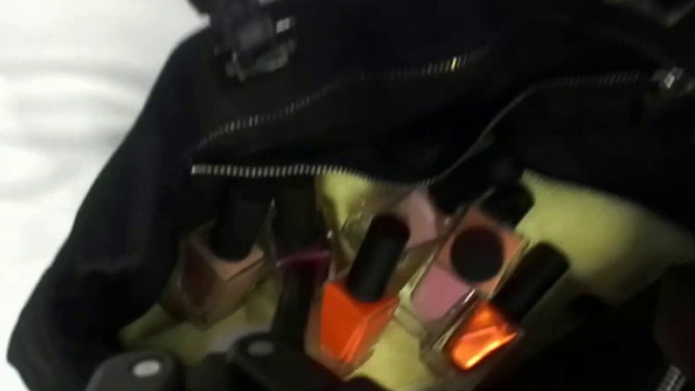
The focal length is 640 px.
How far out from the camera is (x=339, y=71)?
211 millimetres

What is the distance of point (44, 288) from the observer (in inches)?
7.10

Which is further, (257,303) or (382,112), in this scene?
(257,303)

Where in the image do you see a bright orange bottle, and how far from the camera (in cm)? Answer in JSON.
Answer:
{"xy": [350, 325], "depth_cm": 27.7}

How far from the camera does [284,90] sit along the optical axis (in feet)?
0.686

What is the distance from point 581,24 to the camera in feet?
0.755

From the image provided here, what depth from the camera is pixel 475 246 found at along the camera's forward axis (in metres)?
0.270

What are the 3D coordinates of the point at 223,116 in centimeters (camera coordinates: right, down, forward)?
(-4.0, -2.6, 20.8)

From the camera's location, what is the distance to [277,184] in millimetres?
244

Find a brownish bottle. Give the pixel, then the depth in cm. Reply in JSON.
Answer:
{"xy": [219, 283], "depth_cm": 27.8}

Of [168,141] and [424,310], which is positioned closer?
[168,141]

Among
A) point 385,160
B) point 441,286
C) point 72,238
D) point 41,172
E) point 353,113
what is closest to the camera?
point 72,238

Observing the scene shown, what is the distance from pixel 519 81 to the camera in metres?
0.246

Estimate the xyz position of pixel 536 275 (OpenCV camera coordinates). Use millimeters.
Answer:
(88, 37, 296)

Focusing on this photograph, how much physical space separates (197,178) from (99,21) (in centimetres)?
10.8

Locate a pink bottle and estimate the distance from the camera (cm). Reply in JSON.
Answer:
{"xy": [440, 294], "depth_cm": 28.3}

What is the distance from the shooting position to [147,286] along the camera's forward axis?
21.9cm

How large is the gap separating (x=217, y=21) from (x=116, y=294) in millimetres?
91

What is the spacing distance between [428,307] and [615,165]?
0.103 meters

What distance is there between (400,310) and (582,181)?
0.101 meters

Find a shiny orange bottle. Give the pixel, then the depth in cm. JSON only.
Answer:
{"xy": [481, 339], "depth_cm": 29.4}
